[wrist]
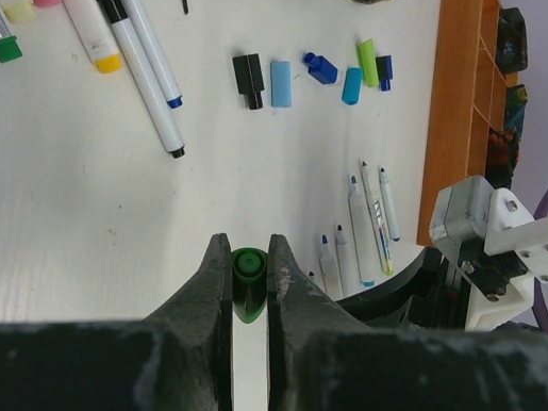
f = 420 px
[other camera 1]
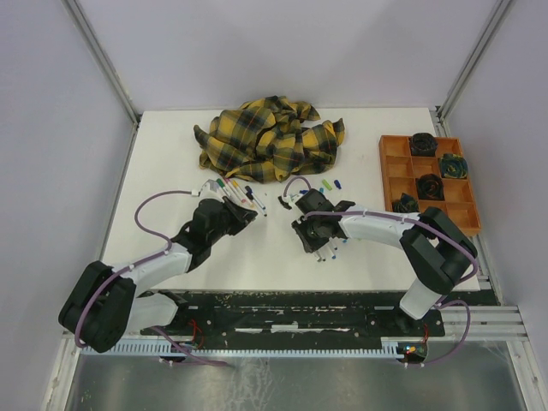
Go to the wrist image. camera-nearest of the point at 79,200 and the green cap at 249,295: The green cap at 249,295
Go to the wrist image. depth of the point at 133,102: 201 millimeters
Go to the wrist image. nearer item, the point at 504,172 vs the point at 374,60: The point at 374,60
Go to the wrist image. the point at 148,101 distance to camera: 203 millimeters
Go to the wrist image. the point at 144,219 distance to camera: 211 millimeters
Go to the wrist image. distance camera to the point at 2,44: 148 millimeters
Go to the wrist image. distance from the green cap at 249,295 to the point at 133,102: 125 millimeters
